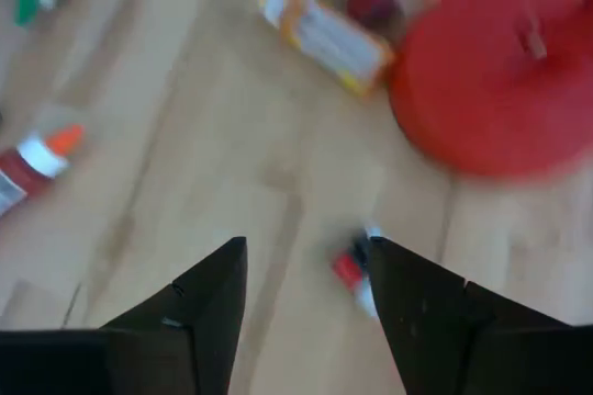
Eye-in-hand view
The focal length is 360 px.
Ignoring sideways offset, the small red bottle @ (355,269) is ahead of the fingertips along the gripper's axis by 0.090 m.
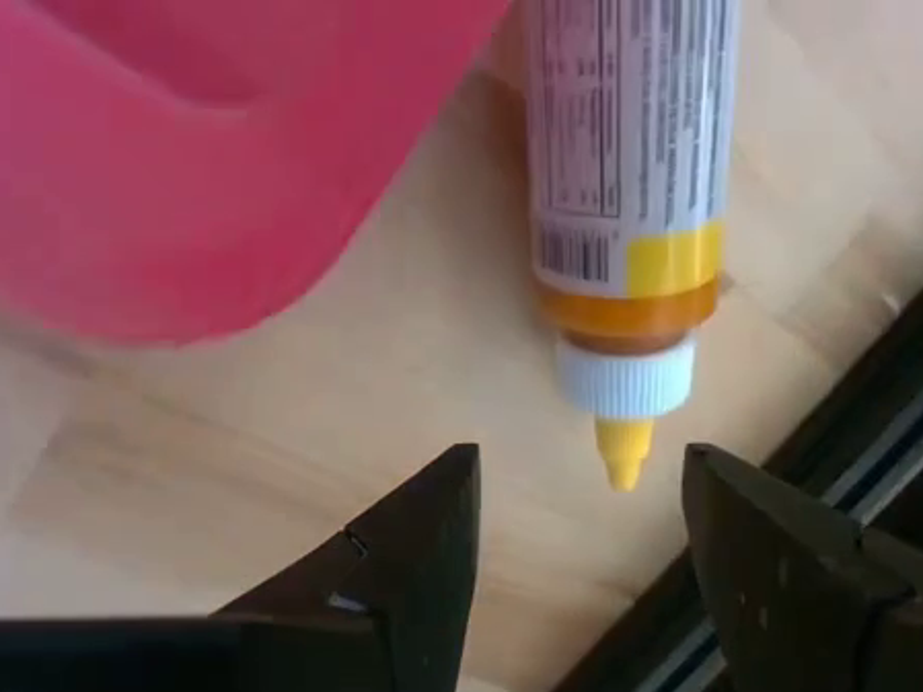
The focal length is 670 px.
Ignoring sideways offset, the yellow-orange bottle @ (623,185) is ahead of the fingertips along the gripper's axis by 0.022 m.
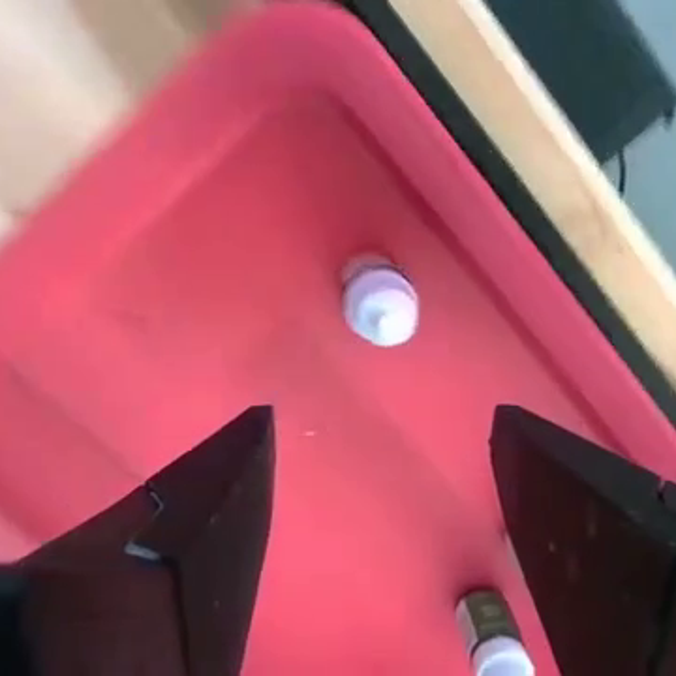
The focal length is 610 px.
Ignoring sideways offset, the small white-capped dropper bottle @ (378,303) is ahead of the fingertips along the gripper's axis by 0.039 m.
